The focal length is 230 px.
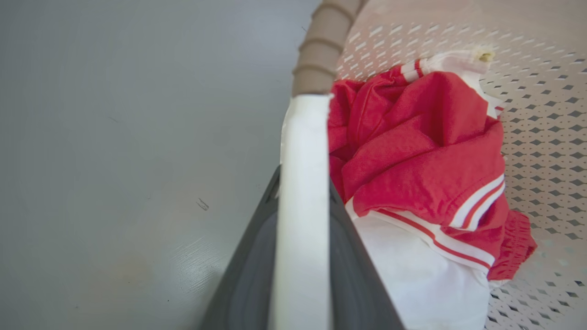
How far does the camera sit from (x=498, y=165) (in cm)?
13.5

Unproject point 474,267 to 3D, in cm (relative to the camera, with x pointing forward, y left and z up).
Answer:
(14.9, -12.7, -7.7)

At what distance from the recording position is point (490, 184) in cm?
13.2

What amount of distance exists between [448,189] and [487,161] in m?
0.035

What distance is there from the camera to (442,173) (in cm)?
12.7

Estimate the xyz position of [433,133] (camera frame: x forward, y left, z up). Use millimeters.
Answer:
(147, -94, 16)

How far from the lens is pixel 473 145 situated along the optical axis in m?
0.132

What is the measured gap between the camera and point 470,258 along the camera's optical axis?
148 millimetres

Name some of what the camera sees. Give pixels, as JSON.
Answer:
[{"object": "white cloth", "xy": [422, 283]}]

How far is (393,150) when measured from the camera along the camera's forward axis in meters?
0.139

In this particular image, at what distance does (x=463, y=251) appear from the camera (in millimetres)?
147

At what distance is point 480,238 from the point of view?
149 mm
